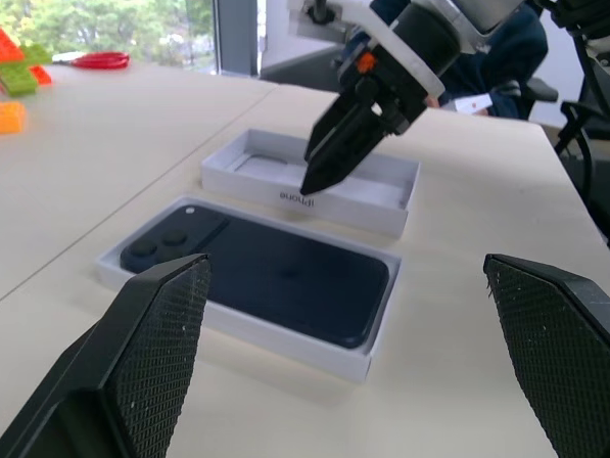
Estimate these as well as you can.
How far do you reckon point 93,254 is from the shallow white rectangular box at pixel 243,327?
~12.8 centimeters
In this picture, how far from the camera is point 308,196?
~32.5 centimeters
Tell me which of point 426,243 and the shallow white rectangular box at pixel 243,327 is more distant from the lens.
point 426,243
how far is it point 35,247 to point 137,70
~46.5 centimeters
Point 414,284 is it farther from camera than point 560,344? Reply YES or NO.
YES
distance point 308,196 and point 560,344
~26.1 centimeters
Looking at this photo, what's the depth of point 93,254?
~27.5 centimeters
